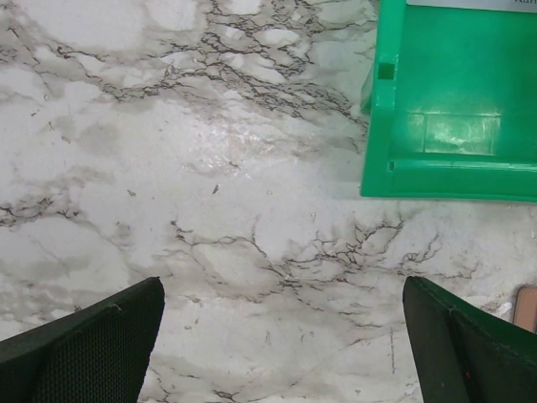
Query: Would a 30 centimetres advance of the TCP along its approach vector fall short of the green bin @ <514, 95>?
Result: Nope
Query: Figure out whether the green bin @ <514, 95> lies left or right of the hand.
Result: right
